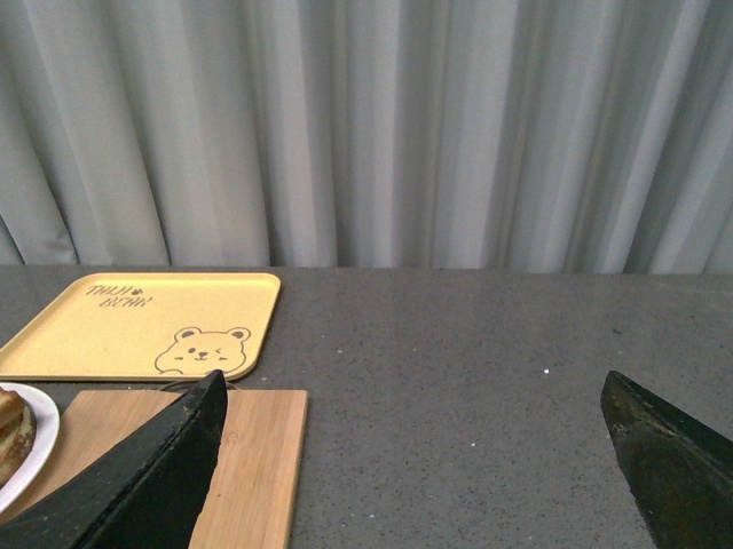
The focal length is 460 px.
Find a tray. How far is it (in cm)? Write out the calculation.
Location: (139, 326)
Endpoints: (25, 327), (267, 327)
Size in pixels = 267 − 25 = 242 px
True size ≈ 31.3 cm
Distance from the camera = focal length × true size / size in pixels = 460 × 31.3 / 242 = 59.5 cm
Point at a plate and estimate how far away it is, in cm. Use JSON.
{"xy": [39, 400], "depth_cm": 44.9}
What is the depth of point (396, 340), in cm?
57.5
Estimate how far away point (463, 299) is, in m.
0.66
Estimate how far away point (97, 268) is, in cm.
74.4
